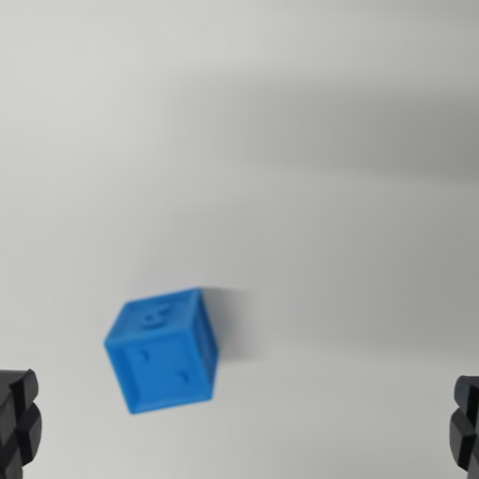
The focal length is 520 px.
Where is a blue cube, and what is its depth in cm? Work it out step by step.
Pixel: (160, 345)
Edge pixels: (151, 298), (173, 405)
Span in the image = sqrt((173 - 151)**2 + (405 - 298)**2) = 109 px
Physical span ~ 7.2 cm
Distance from the camera = focal length * physical span / span in the image = 520 * 7.2 / 109 = 34.3 cm
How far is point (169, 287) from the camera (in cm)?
35.4
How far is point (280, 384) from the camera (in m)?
0.381
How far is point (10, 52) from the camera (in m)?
0.302
